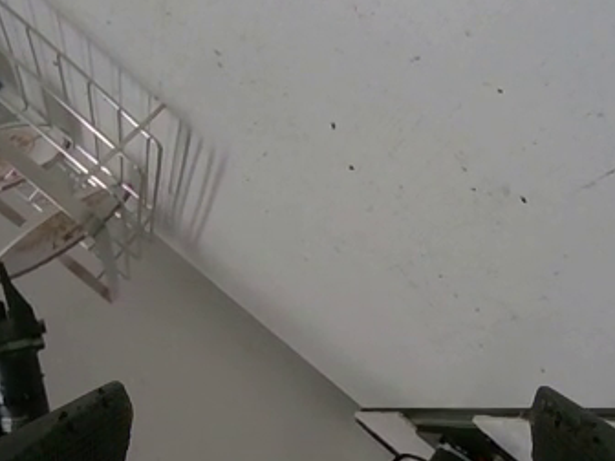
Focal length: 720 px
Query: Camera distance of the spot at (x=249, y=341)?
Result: 107.7 cm.
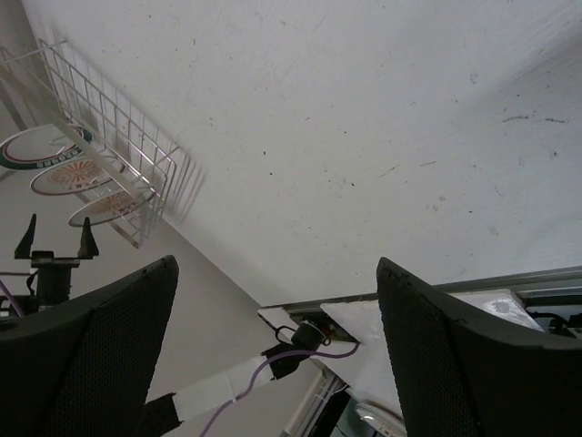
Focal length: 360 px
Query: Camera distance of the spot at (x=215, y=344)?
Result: 103.4 cm.
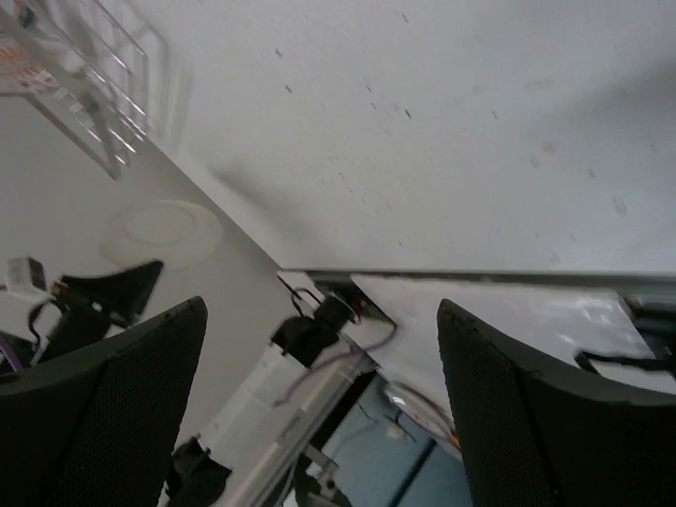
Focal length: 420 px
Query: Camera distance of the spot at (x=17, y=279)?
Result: 49.1 cm.
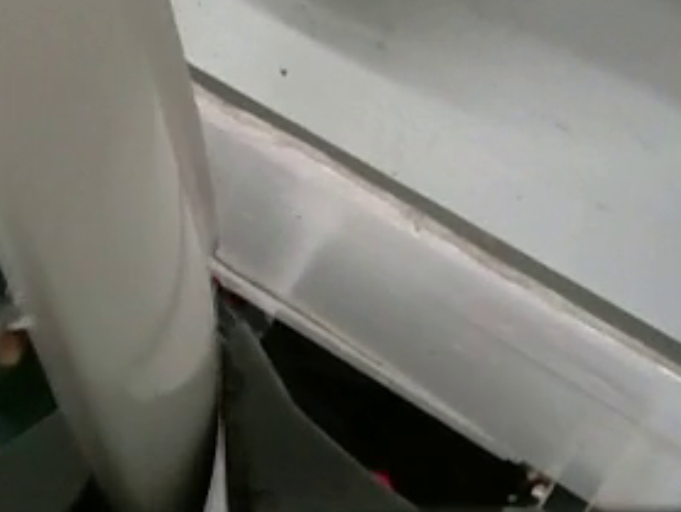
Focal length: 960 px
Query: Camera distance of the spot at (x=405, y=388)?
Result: 83.2 cm.
